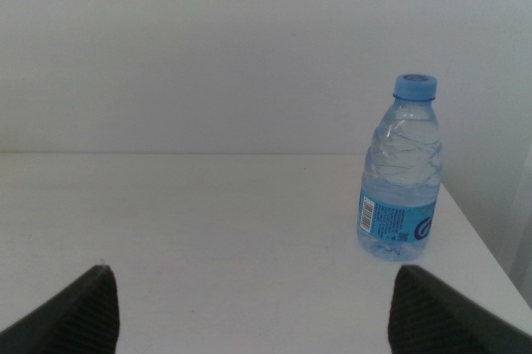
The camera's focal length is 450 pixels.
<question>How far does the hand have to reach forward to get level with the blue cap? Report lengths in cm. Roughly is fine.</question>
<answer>about 25 cm</answer>
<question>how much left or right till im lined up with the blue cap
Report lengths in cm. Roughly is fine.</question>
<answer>right 14 cm</answer>
